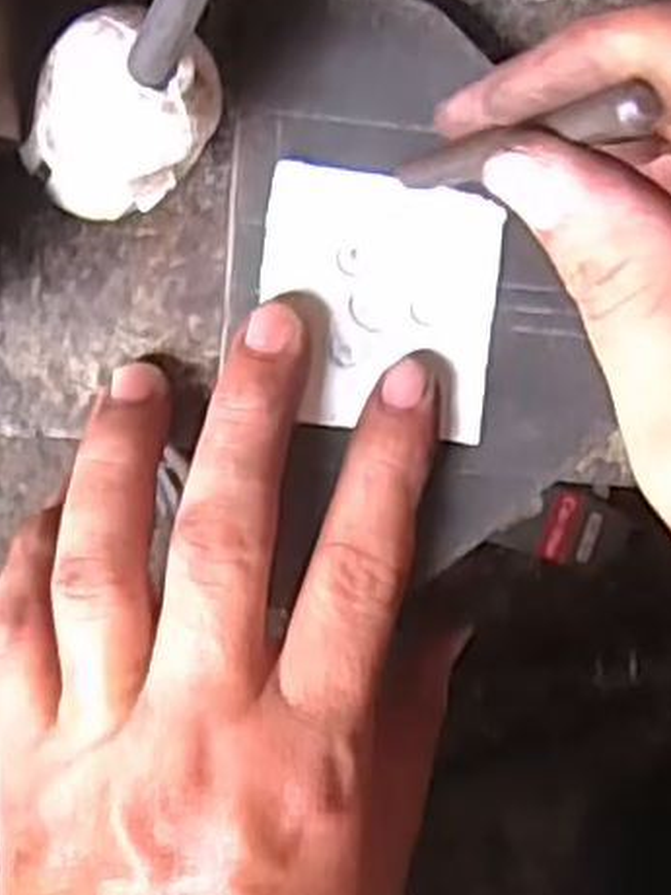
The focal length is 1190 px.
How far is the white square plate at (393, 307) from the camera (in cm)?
27.8
